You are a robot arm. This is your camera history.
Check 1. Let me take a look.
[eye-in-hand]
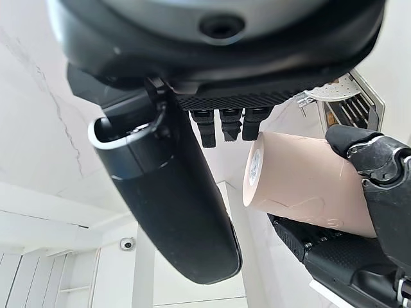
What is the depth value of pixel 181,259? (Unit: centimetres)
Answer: Around 8.9cm.
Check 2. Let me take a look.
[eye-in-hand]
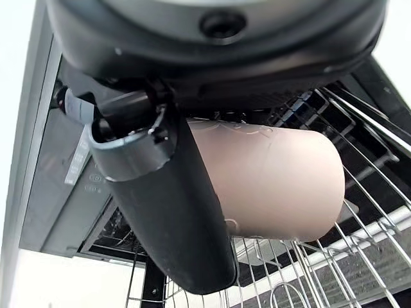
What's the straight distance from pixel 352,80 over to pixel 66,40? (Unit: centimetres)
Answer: Close to 24.7cm.
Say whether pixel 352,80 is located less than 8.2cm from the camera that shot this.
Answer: no
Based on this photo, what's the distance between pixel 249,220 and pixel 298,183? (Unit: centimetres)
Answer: That's roughly 3.2cm.
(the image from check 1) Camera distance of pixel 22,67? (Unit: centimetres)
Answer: 74.0cm, roughly.
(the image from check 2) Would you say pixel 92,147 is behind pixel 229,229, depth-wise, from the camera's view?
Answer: no
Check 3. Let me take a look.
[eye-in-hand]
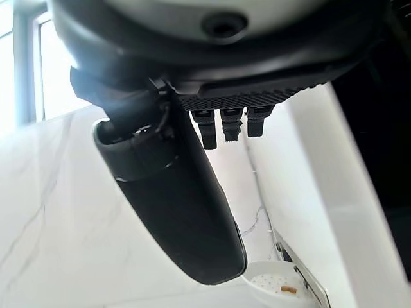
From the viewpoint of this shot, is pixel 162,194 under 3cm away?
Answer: no
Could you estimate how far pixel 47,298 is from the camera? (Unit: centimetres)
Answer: Around 71.3cm.
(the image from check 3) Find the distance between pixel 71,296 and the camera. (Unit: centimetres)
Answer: Its depth is about 69.8cm.
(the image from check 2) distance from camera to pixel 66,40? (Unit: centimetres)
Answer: Its depth is about 5.2cm.
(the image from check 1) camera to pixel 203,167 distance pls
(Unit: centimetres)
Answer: About 7.9cm from the camera.
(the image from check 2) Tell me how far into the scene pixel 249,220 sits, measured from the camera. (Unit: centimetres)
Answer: It's 10.4cm away.
